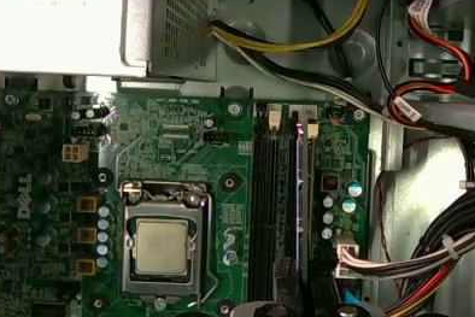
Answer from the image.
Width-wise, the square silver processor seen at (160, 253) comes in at 3.0 cm.
